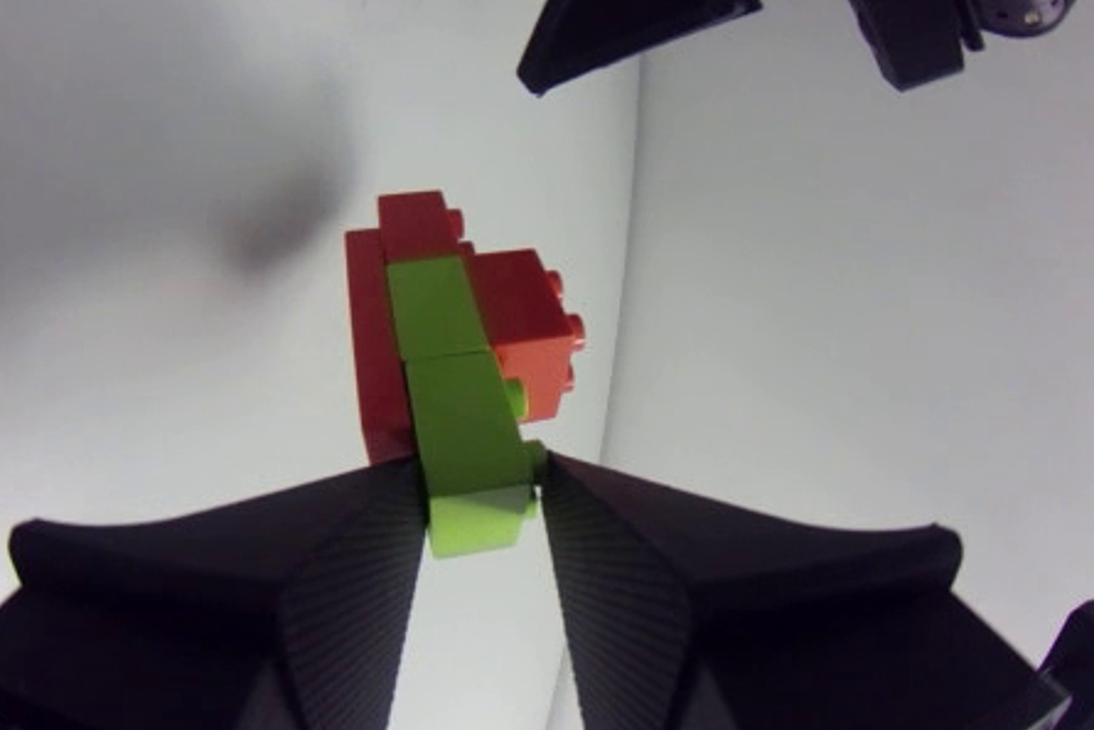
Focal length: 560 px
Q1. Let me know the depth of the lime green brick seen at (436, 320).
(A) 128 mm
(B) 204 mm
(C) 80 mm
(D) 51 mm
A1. (A)

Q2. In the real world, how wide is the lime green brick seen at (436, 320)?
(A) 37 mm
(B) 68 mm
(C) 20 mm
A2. (C)

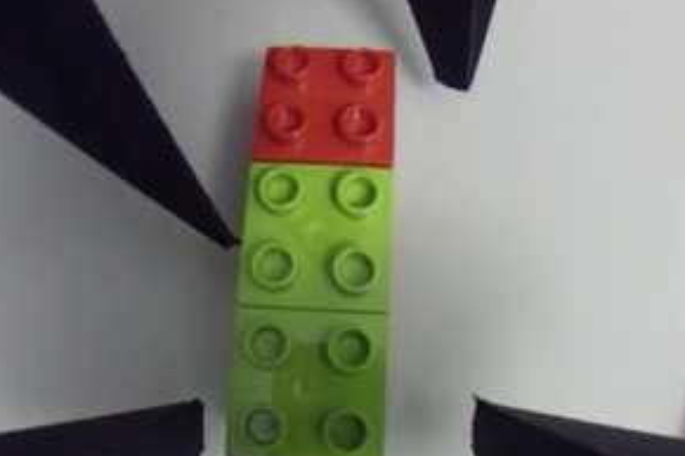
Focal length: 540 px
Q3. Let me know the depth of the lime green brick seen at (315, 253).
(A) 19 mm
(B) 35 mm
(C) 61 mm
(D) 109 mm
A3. (D)

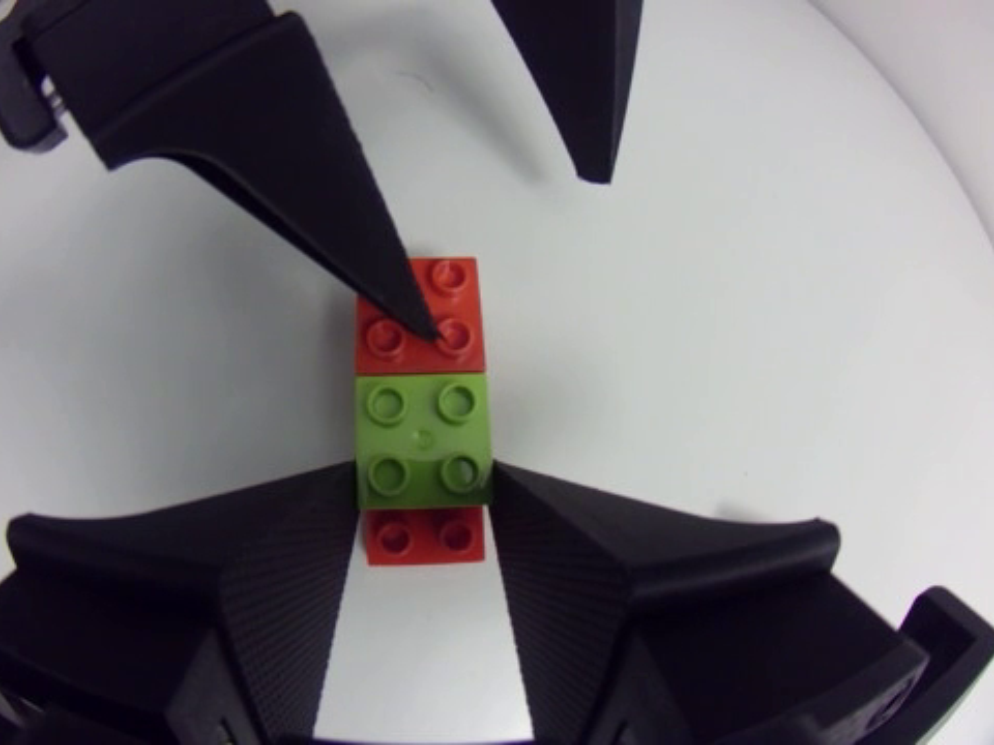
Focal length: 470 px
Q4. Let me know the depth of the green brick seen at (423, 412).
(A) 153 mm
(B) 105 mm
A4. (B)

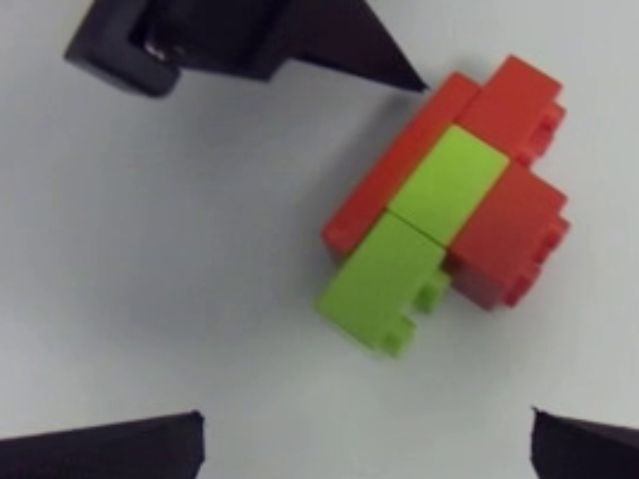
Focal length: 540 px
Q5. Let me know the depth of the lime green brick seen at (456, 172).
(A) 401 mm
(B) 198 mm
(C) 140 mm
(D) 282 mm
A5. (C)

